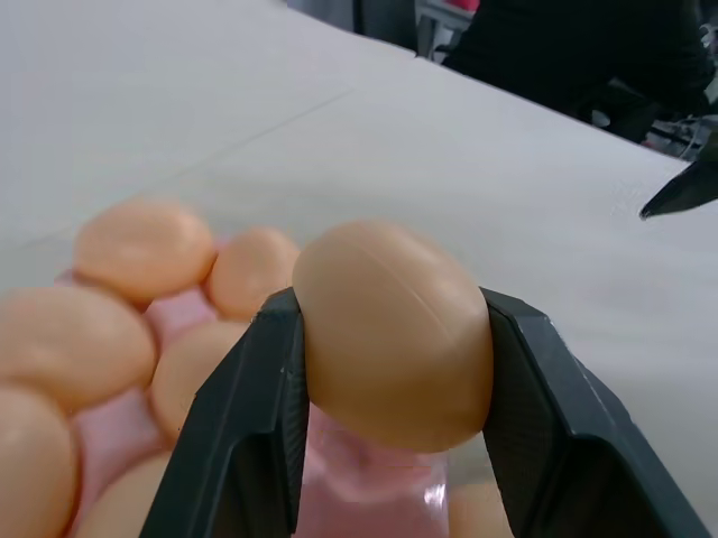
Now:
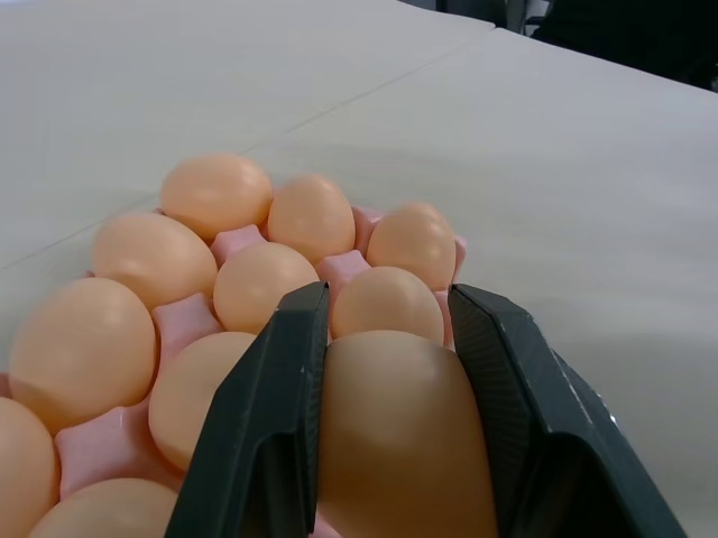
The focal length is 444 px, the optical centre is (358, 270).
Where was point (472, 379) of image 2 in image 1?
on the gripper
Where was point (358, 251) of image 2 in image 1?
hidden
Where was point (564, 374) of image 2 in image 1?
on the gripper
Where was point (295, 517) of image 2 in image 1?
on the gripper
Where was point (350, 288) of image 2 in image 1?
hidden
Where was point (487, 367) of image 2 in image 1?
on the gripper
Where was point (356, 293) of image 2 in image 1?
hidden
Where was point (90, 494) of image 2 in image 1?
out of view
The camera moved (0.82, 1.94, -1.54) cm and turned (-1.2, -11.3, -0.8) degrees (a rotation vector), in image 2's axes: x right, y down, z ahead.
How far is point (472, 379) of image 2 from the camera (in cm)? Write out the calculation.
Match in image 1: it moves with the camera, so can't triangulate
Depth ≈ 7.9 cm
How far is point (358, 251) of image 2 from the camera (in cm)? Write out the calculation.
Match in image 1: hidden, so can't triangulate
Depth ≈ 18.1 cm
